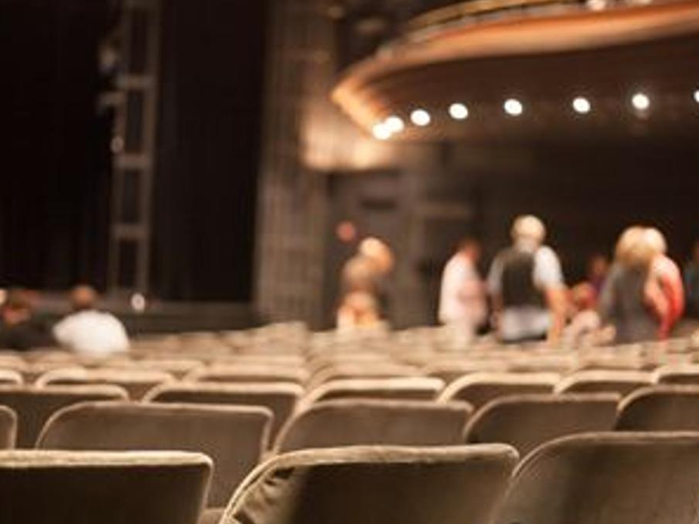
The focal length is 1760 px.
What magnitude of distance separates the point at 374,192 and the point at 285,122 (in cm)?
119

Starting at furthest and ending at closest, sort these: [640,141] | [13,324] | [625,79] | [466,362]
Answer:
[640,141] → [625,79] → [13,324] → [466,362]

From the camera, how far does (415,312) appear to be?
1835cm

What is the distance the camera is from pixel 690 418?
4.44 metres

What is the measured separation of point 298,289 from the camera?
18261mm

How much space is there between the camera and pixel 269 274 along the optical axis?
18148mm

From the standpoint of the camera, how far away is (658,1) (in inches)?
532

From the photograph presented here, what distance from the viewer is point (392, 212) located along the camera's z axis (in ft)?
60.3

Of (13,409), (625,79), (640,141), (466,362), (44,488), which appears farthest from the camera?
(640,141)

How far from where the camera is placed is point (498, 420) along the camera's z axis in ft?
13.7

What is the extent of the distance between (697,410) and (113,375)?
1.72m

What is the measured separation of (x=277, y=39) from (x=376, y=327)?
4603 millimetres

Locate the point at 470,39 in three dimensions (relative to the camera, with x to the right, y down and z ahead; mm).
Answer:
(1021, -1879, 14928)

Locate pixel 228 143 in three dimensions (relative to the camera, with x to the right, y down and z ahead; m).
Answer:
(-1.24, -1.22, 18.05)

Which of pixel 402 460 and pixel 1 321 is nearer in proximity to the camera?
pixel 402 460

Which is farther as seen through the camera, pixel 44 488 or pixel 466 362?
pixel 466 362

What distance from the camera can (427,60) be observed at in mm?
14493

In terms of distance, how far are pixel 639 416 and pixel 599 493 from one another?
4.20ft

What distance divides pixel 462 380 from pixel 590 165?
1290cm

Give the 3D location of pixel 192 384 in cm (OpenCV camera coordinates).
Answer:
(-41, 32, 461)

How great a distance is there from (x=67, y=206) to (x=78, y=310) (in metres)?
8.28

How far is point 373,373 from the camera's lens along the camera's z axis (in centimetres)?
577

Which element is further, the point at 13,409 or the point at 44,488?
the point at 13,409
